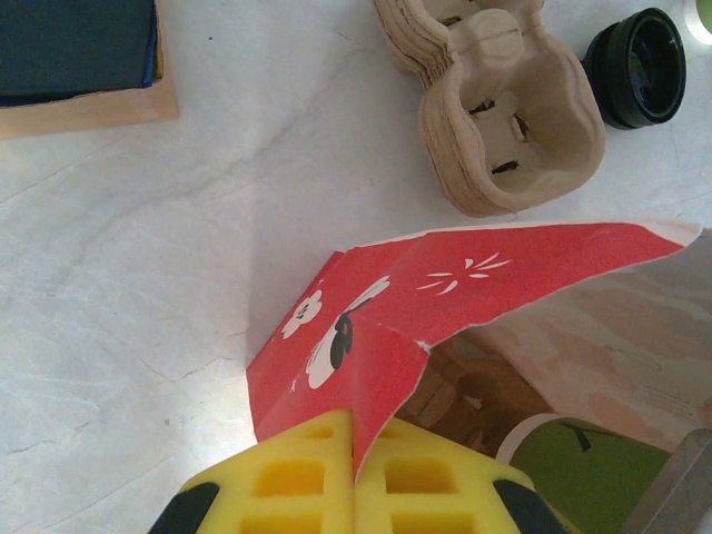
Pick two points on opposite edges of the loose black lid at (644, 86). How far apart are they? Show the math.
Actual size ≈ 8.8 cm
Opposite edges: (620, 21), (659, 124)
Apparent size = sqrt((659 - 620)^2 + (124 - 21)^2) = 110 px
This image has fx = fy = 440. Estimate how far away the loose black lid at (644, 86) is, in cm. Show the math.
Depth = focal length * actual size / apparent size = 440 * 8.8 / 110 = 35.2 cm
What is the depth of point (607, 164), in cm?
39.2
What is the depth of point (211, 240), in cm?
30.9
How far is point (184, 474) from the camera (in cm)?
30.1
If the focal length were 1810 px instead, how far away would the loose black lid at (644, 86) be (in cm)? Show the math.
Depth = focal length * actual size / apparent size = 1810 * 8.8 / 110 = 144.8 cm
